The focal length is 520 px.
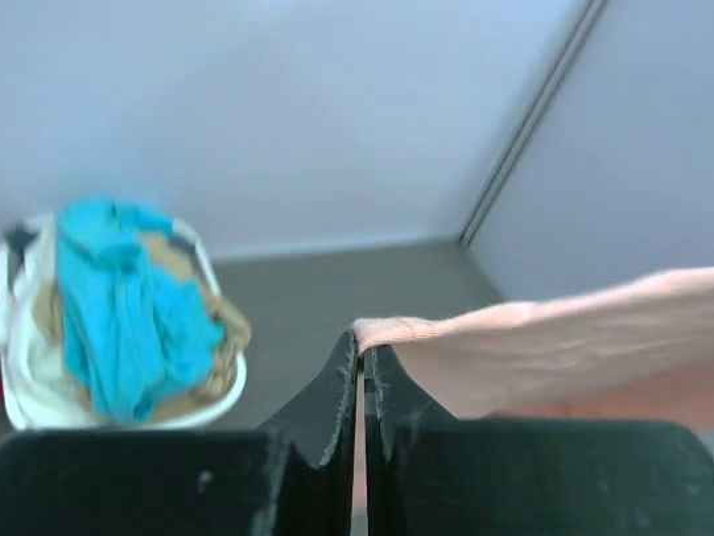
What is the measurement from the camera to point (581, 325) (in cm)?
15.8

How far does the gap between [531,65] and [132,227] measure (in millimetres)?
722

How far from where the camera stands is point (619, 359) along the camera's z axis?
6.57 inches

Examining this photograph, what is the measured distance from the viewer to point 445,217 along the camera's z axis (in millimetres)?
1114

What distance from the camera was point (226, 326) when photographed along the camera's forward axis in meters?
0.645

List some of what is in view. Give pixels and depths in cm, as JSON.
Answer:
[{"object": "cloth", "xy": [586, 341], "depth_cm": 16.1}]

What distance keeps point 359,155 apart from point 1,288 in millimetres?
544

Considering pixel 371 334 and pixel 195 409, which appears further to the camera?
pixel 195 409

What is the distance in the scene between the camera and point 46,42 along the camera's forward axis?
0.569 m

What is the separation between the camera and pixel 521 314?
153mm

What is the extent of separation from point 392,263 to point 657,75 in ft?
1.794

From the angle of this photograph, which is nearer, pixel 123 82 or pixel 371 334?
pixel 371 334

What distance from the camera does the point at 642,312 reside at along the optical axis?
0.525 feet

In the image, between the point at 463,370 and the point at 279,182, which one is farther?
the point at 279,182

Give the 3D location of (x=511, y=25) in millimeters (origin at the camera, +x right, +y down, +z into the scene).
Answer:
(253, -396, 840)

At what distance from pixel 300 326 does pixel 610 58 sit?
69.1 cm

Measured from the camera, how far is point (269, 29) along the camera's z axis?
0.668 metres

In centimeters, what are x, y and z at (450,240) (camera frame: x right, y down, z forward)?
(20.7, -5.9, 113.7)
